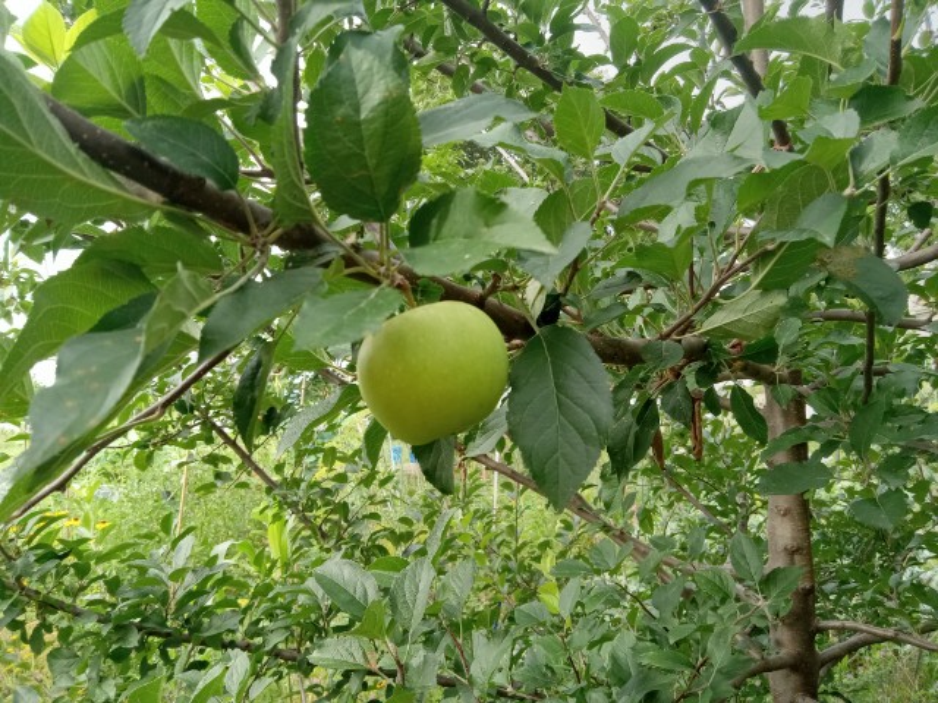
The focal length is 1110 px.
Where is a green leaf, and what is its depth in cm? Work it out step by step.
Position in the image: (364, 126)
Edge pixels: (362, 218), (364, 34)
Span in pixels = √((364 - 362)² + (218 - 34)²) = 184 px
Real span ≈ 7.6 cm
Distance from the camera = focal length × real span / span in pixels = 1110 × 7.6 / 184 = 45.8 cm
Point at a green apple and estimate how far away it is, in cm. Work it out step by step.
Position in the image: (433, 371)
Edge pixels: (367, 403), (501, 339)
Span in pixels = √((501 - 367)² + (403 - 339)²) = 148 px
Real span ≈ 6.9 cm
Distance from the camera = focal length × real span / span in pixels = 1110 × 6.9 / 148 = 51.8 cm
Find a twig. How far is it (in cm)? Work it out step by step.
Position in the image: (119, 432)
Edge pixels: (10, 517), (227, 350)
Span in pixels = √((227 - 10)² + (517 - 350)²) = 274 px
Real span ≈ 13.9 cm
Distance from the camera = focal length × real span / span in pixels = 1110 × 13.9 / 274 = 56.3 cm
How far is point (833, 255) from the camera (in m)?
0.646
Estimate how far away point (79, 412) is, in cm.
38.0
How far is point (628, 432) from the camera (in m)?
0.755
